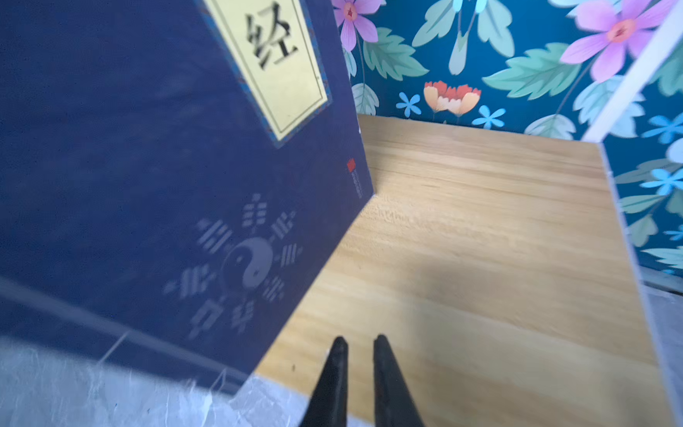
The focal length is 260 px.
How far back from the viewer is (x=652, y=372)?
111mm

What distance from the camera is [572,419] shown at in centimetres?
10.8

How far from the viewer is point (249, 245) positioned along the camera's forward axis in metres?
0.113

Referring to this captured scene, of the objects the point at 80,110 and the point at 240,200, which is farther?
the point at 240,200

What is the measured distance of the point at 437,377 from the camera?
0.407ft

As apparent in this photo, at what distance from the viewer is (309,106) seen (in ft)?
0.370

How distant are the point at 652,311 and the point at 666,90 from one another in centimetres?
24.9

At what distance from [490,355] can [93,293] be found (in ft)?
0.506

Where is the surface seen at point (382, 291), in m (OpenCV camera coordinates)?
(0.024, 0.041, 0.149)

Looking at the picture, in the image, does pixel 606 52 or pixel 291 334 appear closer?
pixel 291 334

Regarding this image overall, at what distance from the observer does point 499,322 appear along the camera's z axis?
13.1 cm

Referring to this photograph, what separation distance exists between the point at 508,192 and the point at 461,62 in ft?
0.529

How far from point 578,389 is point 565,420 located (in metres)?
0.014

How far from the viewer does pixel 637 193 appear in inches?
10.76

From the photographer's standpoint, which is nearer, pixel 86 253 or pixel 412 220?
pixel 86 253

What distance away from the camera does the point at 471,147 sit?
0.643ft

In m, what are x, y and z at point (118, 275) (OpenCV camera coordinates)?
(-0.064, 0.017, 0.081)
